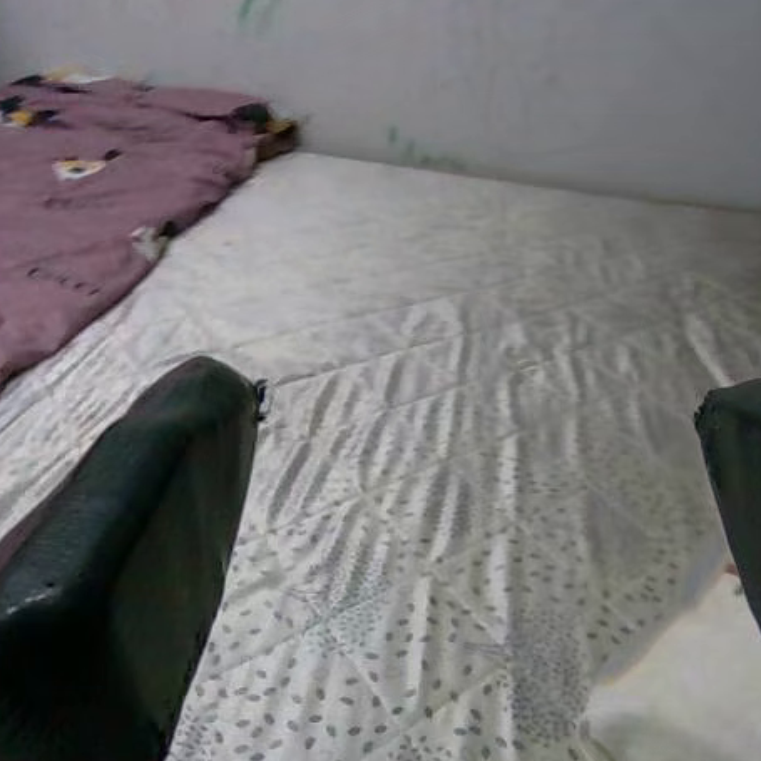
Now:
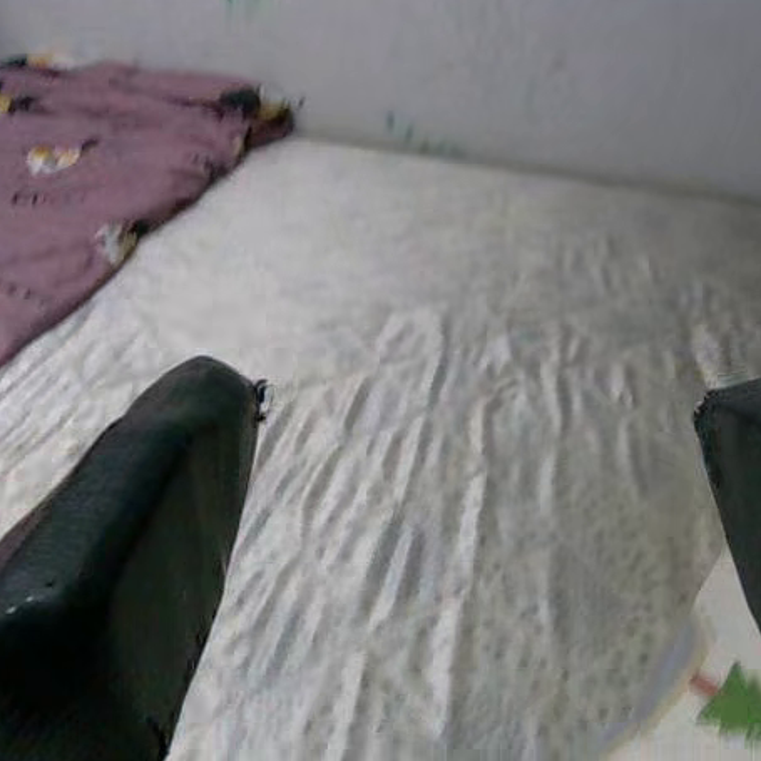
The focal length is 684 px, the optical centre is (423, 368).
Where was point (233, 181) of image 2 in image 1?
[250, 190]
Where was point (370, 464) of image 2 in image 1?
[412, 427]
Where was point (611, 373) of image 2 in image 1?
[617, 354]
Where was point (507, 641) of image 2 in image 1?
[553, 568]
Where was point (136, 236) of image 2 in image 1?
[166, 237]
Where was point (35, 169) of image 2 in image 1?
[64, 177]
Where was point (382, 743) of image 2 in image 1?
[454, 648]
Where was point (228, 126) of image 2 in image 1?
[241, 139]
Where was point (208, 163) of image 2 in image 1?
[226, 172]
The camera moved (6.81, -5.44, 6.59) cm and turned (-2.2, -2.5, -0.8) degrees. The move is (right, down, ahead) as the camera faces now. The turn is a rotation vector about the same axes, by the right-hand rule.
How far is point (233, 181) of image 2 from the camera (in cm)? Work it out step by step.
Match in image 1: (250, 190)
Lens distortion: small
Without the rotation = (250, 190) rotated by (2.2, 2.5, 0.8) degrees = (282, 161)
Disparity in x = 282 - 233 = 49 px
Pixels from centre = 282 - 423 = -141 px
Depth = (focal length · move right - pixels from centre · move ahead) / disparity = (684 · 6.81 - (-141) · 6.59) / 49 = (4658.04 - (-929.19)) / 49 = 5587.23 / 49 = 114.0 cm
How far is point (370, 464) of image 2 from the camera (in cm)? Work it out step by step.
Match in image 1: (412, 427)
Lens distortion: small
Without the rotation = (412, 427) rotated by (2.2, 2.5, 0.8) degrees = (441, 401)
Disparity in x = 441 - 370 = 71 px
Pixels from centre = 441 - 423 = 18 px
Depth = (focal length · move right - pixels from centre · move ahead) / disparity = (684 · 6.81 - 18 · 6.59) / 71 = (4658.04 - 118.62) / 71 = 4539.42 / 71 = 63.9 cm
